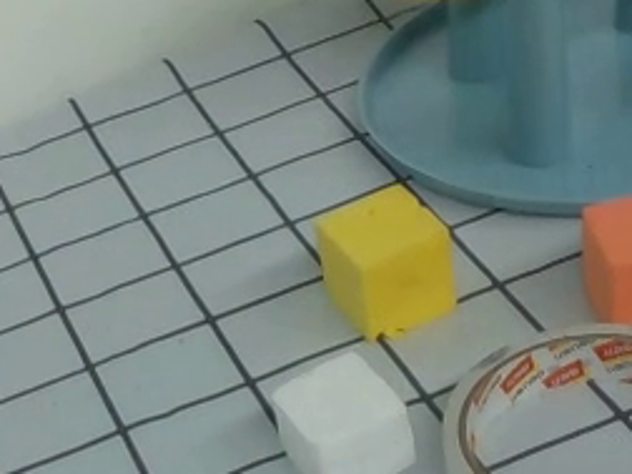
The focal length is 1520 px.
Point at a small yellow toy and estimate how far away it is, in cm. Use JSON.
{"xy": [384, 247], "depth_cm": 52.1}
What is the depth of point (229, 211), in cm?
62.1
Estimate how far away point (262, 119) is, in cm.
66.9
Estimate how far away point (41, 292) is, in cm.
60.6
